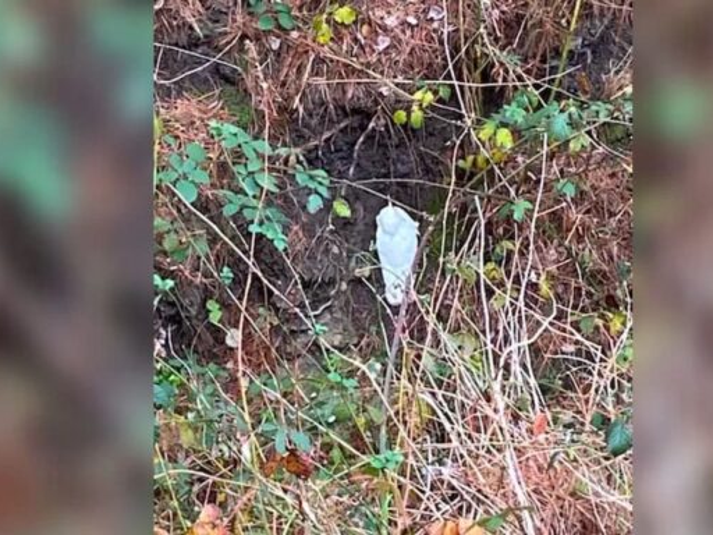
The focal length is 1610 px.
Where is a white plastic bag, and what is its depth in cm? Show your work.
Location: (396, 250)
Endpoints: (396, 206), (396, 304)
Apparent span = 304 - 206 = 98 px
Real span ≈ 20.0 cm
Distance = focal length × real span / apparent span = 1610 × 20.0 / 98 = 328.6 cm
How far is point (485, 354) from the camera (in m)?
3.21
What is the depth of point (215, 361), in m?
3.20
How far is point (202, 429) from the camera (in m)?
2.98
